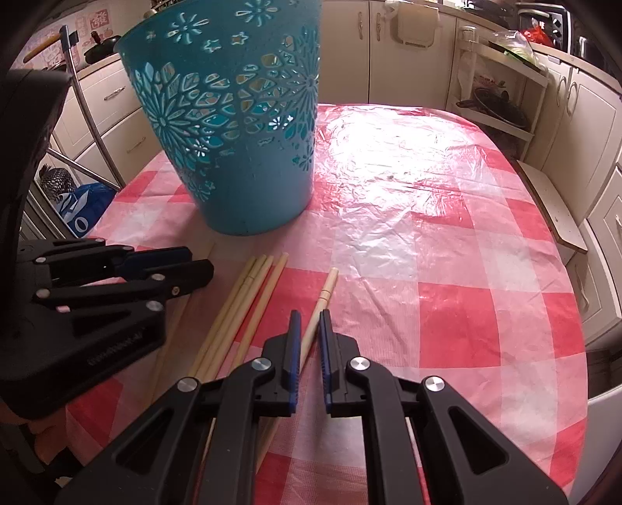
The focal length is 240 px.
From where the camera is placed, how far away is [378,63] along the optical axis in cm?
73.8

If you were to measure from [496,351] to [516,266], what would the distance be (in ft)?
0.25

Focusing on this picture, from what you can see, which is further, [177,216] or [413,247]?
[177,216]

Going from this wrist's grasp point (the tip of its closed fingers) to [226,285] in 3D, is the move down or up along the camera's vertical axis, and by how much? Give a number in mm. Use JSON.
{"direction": "up", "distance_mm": 20}

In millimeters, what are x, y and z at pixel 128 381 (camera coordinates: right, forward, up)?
(-118, 106, -79)

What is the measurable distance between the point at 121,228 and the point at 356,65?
1.09 m

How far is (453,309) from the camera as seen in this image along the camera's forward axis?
125 mm

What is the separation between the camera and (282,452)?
0.288 ft

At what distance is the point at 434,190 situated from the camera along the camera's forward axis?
7.44 inches

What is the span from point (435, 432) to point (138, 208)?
0.960 ft

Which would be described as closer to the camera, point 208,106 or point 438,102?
point 208,106

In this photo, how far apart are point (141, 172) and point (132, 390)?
0.926ft

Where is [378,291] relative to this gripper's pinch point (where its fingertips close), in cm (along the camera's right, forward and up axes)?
(3.9, 0.9, 1.8)

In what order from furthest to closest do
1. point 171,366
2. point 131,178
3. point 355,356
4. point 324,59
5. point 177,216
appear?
point 131,178 → point 324,59 → point 177,216 → point 171,366 → point 355,356

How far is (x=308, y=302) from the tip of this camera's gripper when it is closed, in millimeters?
15

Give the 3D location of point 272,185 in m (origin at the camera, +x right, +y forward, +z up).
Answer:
(-0.024, 0.142, 0.046)

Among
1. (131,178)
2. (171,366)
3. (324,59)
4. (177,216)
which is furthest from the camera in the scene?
(131,178)

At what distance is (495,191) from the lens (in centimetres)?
18.5

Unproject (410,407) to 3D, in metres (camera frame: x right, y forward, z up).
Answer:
(0.032, 0.061, -0.047)

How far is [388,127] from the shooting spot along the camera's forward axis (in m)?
0.26

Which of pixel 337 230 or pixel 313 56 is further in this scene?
pixel 337 230

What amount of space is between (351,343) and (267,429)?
62 mm

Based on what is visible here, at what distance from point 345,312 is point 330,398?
69 millimetres

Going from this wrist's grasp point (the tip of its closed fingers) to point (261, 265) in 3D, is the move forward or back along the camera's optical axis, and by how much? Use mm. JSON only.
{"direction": "forward", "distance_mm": 24}

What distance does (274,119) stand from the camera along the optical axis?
107mm

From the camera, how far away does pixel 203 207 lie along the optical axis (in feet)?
0.51

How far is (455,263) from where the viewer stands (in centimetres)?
14.4
